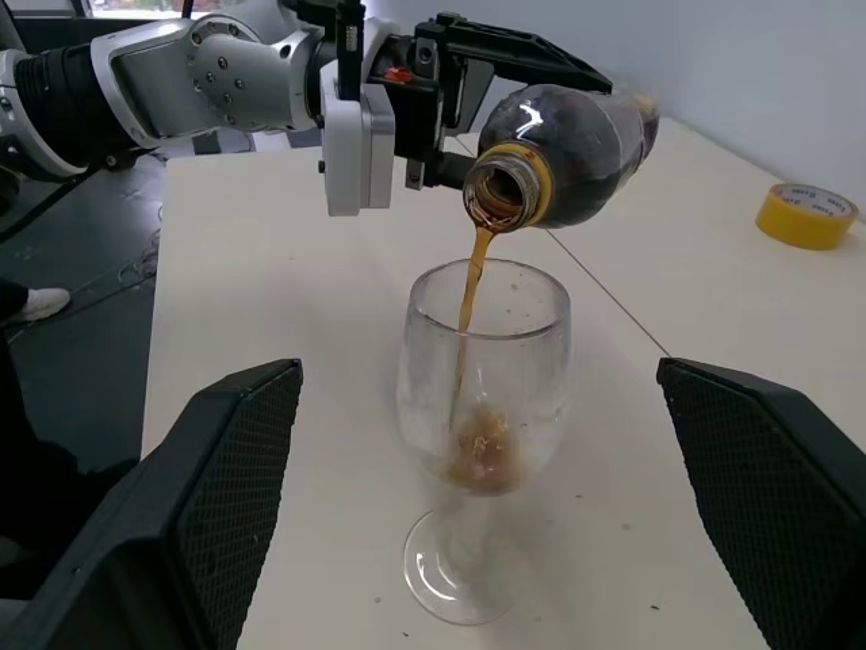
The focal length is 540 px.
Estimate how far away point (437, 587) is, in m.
0.297
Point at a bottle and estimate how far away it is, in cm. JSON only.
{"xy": [560, 148], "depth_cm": 19.4}
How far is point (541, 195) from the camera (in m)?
0.195
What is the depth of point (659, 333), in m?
0.477
